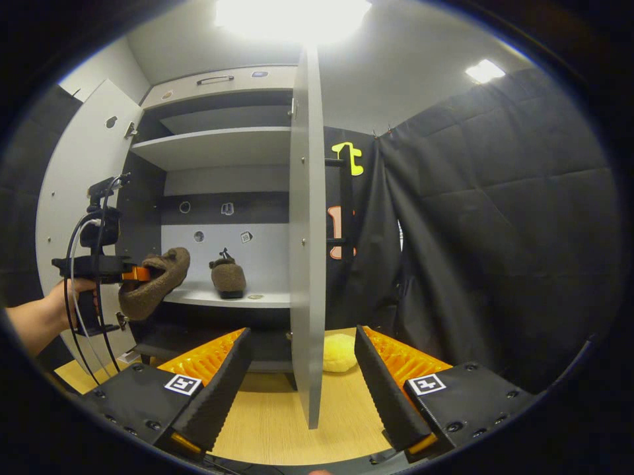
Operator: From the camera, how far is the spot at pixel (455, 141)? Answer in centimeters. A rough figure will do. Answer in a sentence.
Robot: Looking through the camera, the spot at pixel (455, 141) is about 69 cm away.
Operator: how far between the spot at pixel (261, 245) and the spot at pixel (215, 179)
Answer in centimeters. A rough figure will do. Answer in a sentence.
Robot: In the real scene, the spot at pixel (261, 245) and the spot at pixel (215, 179) are separated by 31 cm, point to point.
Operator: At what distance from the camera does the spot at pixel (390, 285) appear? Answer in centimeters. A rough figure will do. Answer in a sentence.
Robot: The distance from the camera to the spot at pixel (390, 285) is 109 cm.
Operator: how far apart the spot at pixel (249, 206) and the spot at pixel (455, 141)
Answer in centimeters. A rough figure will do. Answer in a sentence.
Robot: From the spot at pixel (249, 206) to the spot at pixel (455, 141) it is 92 cm.
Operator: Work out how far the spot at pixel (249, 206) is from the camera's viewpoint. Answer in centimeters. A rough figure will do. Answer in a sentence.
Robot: Along the camera's viewing axis, the spot at pixel (249, 206) is 68 cm out.
